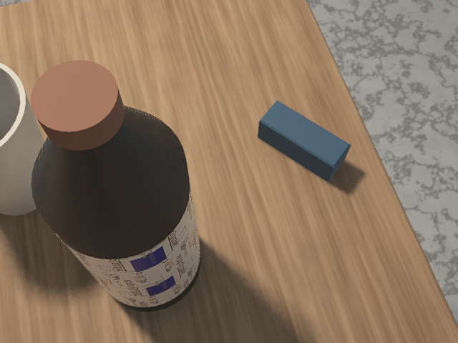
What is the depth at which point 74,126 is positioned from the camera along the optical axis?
17.3 cm

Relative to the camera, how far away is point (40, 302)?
0.343 metres

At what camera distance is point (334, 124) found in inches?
15.94

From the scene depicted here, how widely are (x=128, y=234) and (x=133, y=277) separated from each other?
5.6 centimetres

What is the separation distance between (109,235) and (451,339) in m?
0.241

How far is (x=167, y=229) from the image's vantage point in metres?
0.233

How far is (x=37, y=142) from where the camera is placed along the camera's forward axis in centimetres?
32.6

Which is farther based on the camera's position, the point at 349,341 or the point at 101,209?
the point at 349,341

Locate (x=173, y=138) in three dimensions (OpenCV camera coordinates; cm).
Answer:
(-2.5, -1.5, 23.4)

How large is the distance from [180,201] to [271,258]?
144mm

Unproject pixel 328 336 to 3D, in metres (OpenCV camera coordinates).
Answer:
(0.064, 0.107, 0.333)

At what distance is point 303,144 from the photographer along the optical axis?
367mm

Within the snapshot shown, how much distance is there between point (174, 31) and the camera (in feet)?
1.466

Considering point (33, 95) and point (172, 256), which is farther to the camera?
point (172, 256)

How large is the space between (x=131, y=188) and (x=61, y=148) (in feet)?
0.101

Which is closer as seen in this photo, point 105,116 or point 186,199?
point 105,116

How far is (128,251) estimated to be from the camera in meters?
0.228

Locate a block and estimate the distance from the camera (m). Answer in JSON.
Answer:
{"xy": [303, 141], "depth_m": 0.368}
